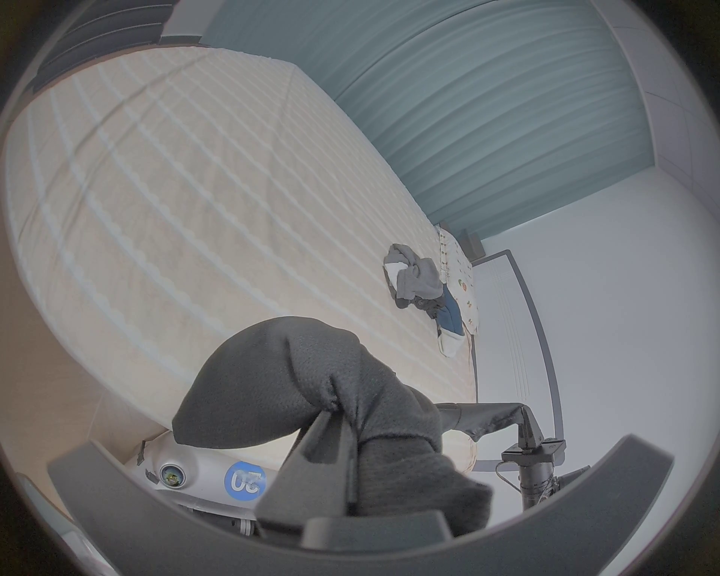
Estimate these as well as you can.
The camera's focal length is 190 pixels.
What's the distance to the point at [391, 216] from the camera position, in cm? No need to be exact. Approximately 79 centimeters.
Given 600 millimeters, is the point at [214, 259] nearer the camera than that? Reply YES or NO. YES
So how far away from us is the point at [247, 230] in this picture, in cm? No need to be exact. About 30 centimeters from the camera.
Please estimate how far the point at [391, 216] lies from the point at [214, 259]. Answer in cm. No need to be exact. Just about 70 centimeters.
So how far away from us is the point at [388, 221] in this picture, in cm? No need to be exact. It's roughly 76 centimeters from the lens.
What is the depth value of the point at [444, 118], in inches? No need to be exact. The camera is 40 inches from the point at [444, 118].
